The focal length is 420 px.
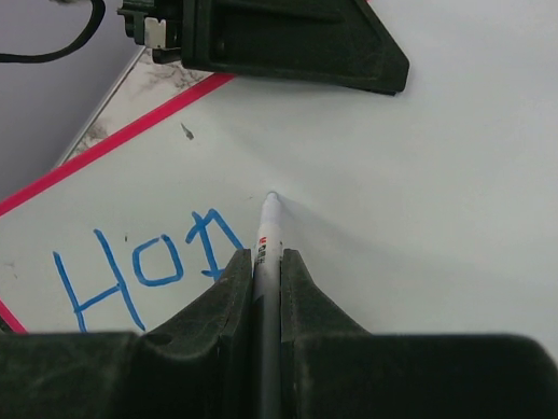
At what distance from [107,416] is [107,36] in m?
0.604

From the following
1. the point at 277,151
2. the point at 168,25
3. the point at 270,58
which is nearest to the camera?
the point at 168,25

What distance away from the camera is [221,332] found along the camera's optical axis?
0.079 meters

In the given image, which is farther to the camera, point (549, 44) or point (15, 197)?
point (15, 197)

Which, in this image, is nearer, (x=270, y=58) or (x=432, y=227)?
(x=270, y=58)

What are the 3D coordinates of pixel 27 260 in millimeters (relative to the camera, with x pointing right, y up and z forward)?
(-125, -25, 211)

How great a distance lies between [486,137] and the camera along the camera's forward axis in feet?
0.573

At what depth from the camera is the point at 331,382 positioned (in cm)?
3.1

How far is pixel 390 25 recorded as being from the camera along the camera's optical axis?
16.4 centimetres

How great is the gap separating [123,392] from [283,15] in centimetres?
14.4

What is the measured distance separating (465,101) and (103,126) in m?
0.462

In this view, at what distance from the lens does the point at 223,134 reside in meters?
0.182

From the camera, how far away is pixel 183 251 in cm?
20.2

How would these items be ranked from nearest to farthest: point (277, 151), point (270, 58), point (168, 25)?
point (168, 25) < point (270, 58) < point (277, 151)

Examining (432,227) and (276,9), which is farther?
(432,227)

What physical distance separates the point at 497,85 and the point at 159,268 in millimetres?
170

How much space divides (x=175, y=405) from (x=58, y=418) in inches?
0.46

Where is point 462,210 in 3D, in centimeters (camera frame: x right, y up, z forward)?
(8.1, 0.0, 18.5)

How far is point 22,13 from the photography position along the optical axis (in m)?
0.464

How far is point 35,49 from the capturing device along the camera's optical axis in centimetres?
48.8

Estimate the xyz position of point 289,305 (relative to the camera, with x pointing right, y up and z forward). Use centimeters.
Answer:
(0.2, -2.1, 9.3)

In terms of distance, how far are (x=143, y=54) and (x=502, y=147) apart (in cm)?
48.5

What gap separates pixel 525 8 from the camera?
0.158 m
